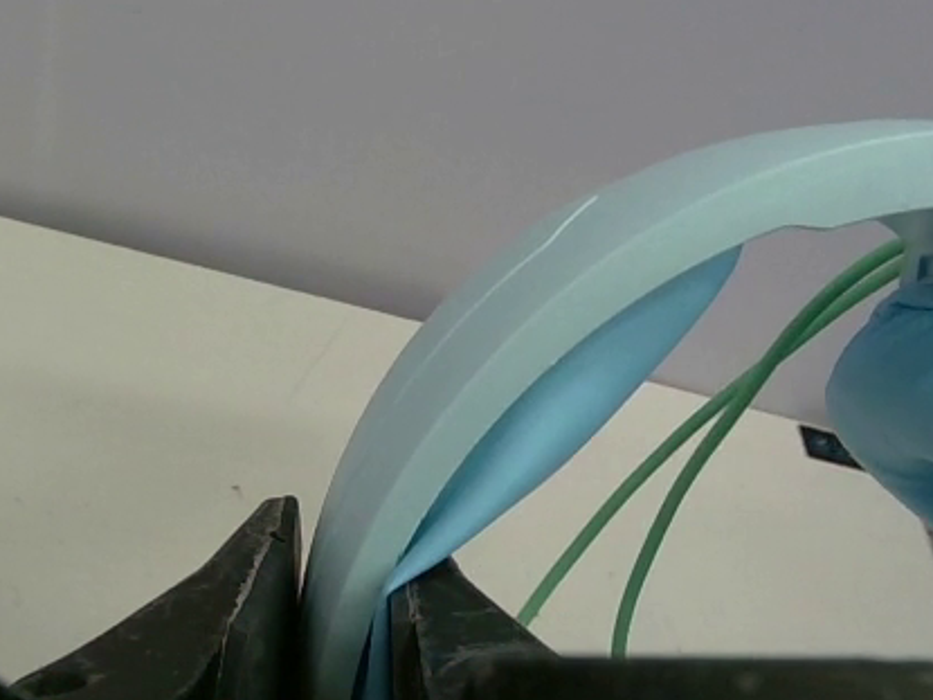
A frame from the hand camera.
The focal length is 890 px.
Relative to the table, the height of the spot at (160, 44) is 6.1in.
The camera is 19.0in above the table.
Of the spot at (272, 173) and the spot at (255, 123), the spot at (255, 123) is higher.
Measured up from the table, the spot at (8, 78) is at 4.1in.
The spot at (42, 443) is 0.0in above the table.
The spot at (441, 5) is 9.1in above the table.
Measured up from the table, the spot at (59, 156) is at 2.1in.
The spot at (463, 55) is 8.2in above the table.
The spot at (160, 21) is 6.7in above the table.
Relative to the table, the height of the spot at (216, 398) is 0.0in.
